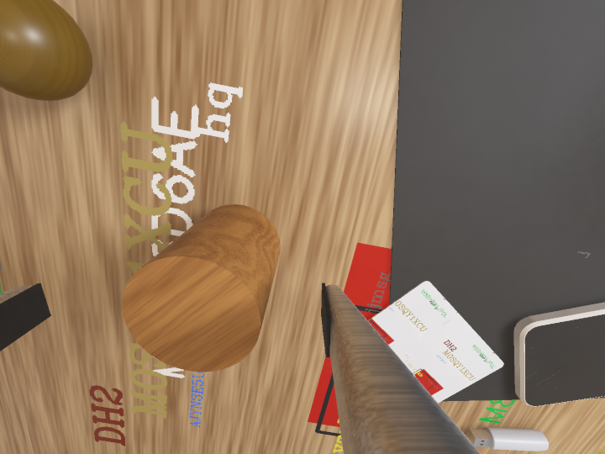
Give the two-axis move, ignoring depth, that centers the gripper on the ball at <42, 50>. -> 5 cm to the left, 9 cm up
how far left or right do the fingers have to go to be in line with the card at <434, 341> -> 13 cm to the right
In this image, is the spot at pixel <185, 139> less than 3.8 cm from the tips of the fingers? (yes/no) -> No
